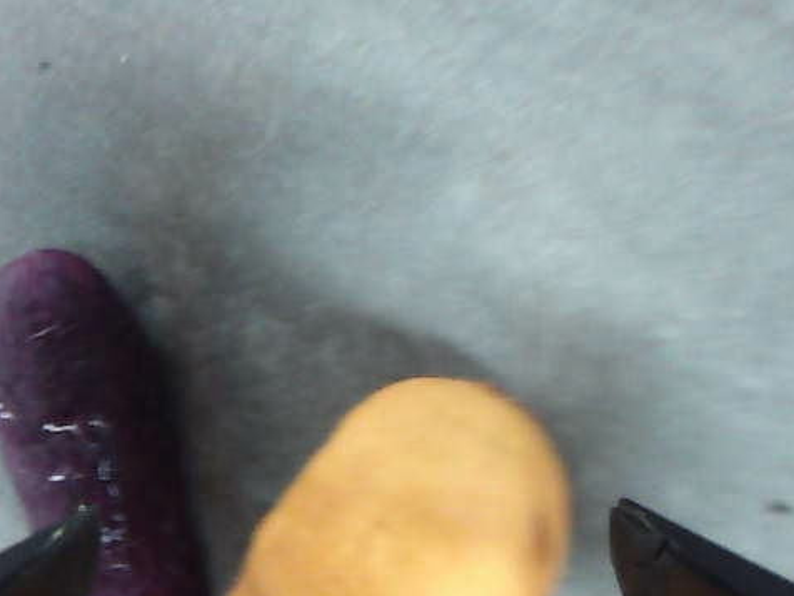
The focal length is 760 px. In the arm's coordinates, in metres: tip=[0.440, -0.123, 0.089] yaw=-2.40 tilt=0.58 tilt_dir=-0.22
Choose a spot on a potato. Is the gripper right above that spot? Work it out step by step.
Potato: at (396, 576)
Going straight down, the gripper lands at: (386, 521)
Error right in the image ≈ 0.002 m
Error up in the image ≈ -0.011 m
Image right, in the arm's axes = (cos(yaw), sin(yaw)) = (cos(-2.40), sin(-2.40)) = (-0.737, -0.675)
Image up, in the arm's axes = (-sin(yaw), cos(yaw)) = (0.675, -0.737)
Move = error right * image right + error up * image up = 0.002 * (-0.737, -0.675) + (-0.011) * (0.675, -0.737) = (-0.009, 0.007) m
New position = tip + move = (0.440, -0.123) + (-0.009, 0.007) = (0.431, -0.116) m
Distance to move = sqrt((-0.009)^2 + 0.007^2) = 0.011 m
Lined up (within 0.02 m)? 0.011 < 0.02, so yes
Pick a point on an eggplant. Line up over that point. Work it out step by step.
Eggplant: at (97, 476)
Going straight down, the gripper lands at: (386, 521)
Error right in the image ≈ -0.084 m
Error up in the image ≈ 0.008 m
Image right, in the arm's axes = (cos(yaw), sin(yaw)) = (cos(-2.40), sin(-2.40)) = (-0.737, -0.675)
Image up, in the arm's axes = (-sin(yaw), cos(yaw)) = (0.675, -0.737)
Move = error right * image right + error up * image up = -0.084 * (-0.737, -0.675) + 0.008 * (0.675, -0.737) = (0.067, 0.051) m
New position = tip + move = (0.440, -0.123) + (0.067, 0.051) = (0.507, -0.072) m
Distance to move = sqrt(0.067^2 + 0.051^2) = 0.084 m
Lined up already (within 0.02 m)? 0.084 >= 0.02, so no
